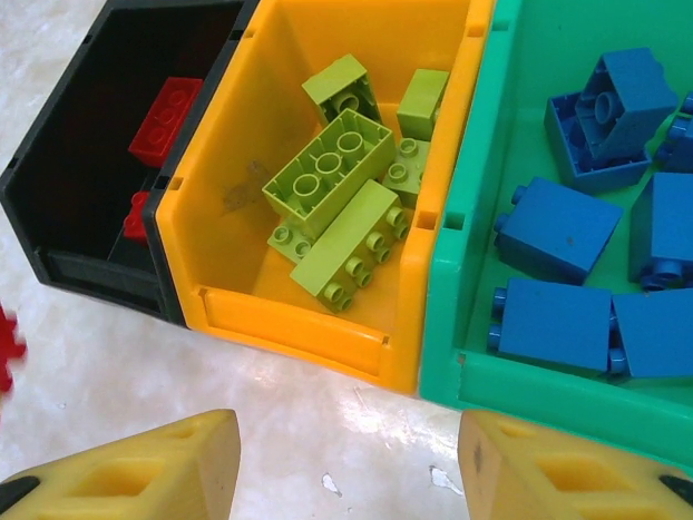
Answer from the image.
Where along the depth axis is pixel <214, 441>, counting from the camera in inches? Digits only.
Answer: 3.0
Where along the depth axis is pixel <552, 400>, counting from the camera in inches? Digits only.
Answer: 6.0
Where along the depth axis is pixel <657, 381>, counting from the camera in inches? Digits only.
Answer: 6.6
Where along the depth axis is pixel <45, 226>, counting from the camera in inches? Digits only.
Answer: 10.2
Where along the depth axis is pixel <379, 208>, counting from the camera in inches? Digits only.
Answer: 8.3
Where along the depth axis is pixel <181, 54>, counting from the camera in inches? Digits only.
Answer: 11.5
